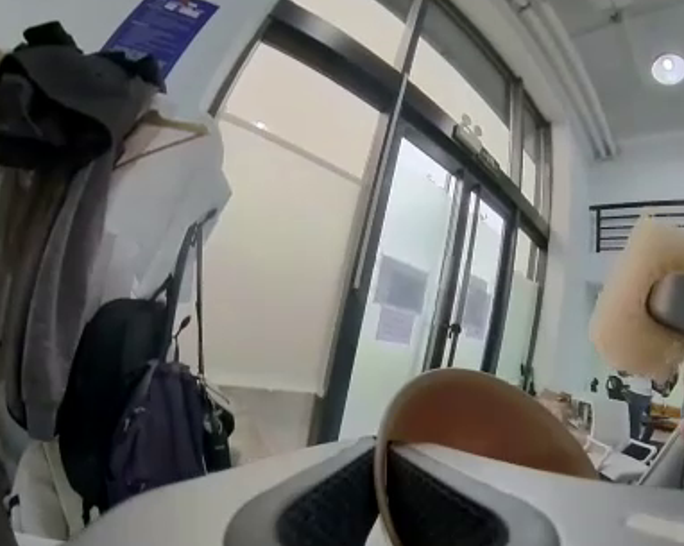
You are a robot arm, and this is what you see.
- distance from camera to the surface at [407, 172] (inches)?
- 70.0 in.
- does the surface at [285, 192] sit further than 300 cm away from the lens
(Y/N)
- N.
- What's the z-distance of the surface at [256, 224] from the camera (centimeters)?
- 131.2 cm.
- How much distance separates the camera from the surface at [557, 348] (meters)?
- 2.448 m.
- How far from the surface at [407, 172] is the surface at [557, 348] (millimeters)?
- 2644 mm.
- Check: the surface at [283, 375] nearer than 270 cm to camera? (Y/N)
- Y.
